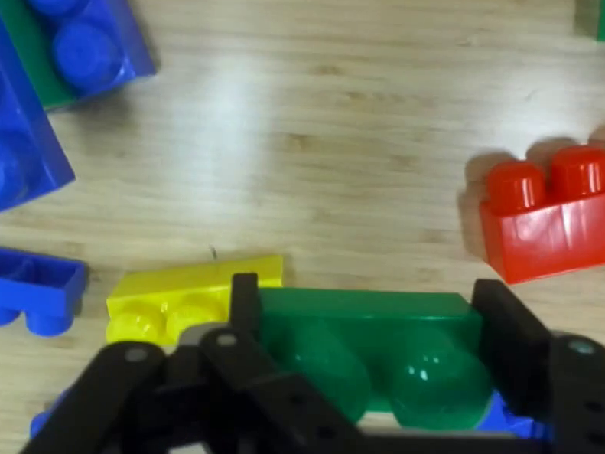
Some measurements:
### Ranking the surface at [59, 125] and the green brick located at [369, 321] by distance from the camera, which comes out farther?
surface at [59, 125]

### Estimate the camera's range to the surface at [362, 357]. Give it in cm. Leave out the unit.
14.6

### Which of these is closer to the viewer: the surface at [346, 380] or the surface at [17, 316]?
surface at [346, 380]

### I need the actual distance from the green brick located at [369, 321] to the surface at [185, 57], not the on-screen one. Give it in cm. Leave out the unit.
20.1

### The surface at [602, 57] is how far from the camera (cm)? Leave out the unit.
29.2

### Depth estimate for the surface at [185, 57], please. Give it in cm. Leave out the unit.
29.2

